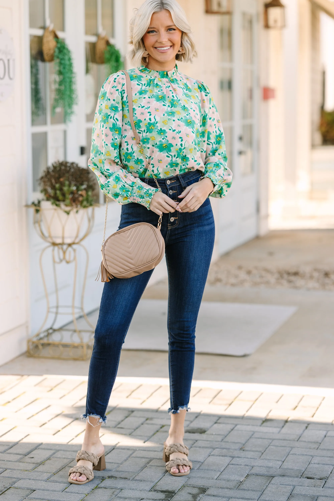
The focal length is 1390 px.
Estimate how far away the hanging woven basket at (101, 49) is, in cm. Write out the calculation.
Endpoints: (104, 35), (97, 63)
Actual size ≈ 20.5 cm
Apparent size = sqrt((104 - 97)^2 + (63 - 35)^2) = 29 px
Depth = focal length * actual size / apparent size = 1390 * 20.5 / 29 = 982.6 cm
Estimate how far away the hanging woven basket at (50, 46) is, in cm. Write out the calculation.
Endpoints: (52, 27), (45, 61)
Actual size ≈ 21.2 cm
Apparent size = sqrt((52 - 45)^2 + (61 - 27)^2) = 35 px
Depth = focal length * actual size / apparent size = 1390 * 21.2 / 35 = 841.9 cm
